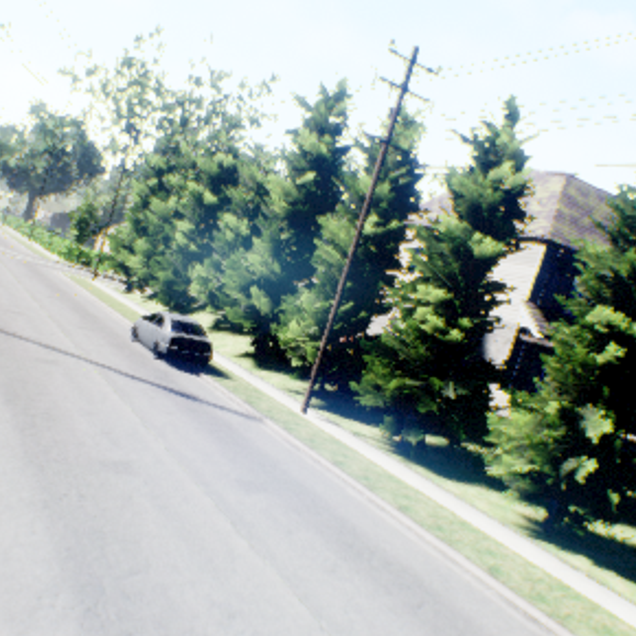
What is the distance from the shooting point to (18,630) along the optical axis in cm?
642

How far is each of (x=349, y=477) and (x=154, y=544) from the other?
7519 mm

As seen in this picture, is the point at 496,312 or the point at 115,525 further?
the point at 496,312

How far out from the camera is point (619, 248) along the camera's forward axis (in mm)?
17327

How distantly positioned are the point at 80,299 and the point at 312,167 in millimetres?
15108

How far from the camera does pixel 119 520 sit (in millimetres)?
9736

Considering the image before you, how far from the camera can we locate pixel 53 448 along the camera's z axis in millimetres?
11898

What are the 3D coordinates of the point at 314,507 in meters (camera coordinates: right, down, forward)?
(-0.10, 3.67, 13.36)

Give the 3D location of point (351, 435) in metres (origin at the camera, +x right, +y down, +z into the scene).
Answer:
(0.98, 3.66, 21.58)

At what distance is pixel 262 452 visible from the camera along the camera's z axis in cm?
1631

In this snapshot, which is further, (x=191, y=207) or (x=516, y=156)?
(x=191, y=207)

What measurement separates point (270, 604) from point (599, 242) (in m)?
26.5

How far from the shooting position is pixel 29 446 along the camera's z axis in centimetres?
1162

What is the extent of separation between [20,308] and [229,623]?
2252cm

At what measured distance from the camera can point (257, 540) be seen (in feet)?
35.1

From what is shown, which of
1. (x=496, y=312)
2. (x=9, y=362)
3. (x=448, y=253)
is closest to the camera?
(x=9, y=362)

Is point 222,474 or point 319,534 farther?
point 222,474

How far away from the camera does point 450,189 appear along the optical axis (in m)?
22.0

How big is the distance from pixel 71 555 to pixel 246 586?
2.30m

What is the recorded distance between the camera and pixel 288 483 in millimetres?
14435

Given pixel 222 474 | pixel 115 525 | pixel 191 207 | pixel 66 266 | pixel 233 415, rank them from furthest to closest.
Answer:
pixel 66 266
pixel 191 207
pixel 233 415
pixel 222 474
pixel 115 525

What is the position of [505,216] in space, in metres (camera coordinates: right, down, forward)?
(5.50, -2.97, 21.75)

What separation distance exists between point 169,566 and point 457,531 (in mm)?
7482
